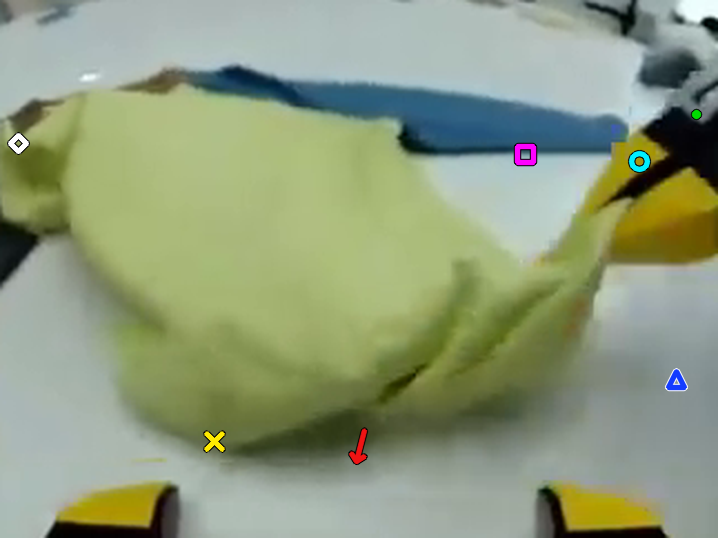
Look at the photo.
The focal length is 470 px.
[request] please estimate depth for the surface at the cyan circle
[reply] Approximately 6.6 inches.
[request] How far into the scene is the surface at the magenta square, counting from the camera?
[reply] Approximately 13.5 inches.
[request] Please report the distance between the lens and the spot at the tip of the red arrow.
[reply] Approximately 5.5 inches.
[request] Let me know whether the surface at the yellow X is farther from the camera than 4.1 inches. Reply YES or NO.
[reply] YES.
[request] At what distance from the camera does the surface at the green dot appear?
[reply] Approximately 6.1 inches.
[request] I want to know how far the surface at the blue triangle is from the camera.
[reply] Approximately 7.2 inches.
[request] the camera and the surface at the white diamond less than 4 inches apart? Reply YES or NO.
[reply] NO.
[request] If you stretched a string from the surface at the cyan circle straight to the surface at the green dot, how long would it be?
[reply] Approximately 1.5 inches.
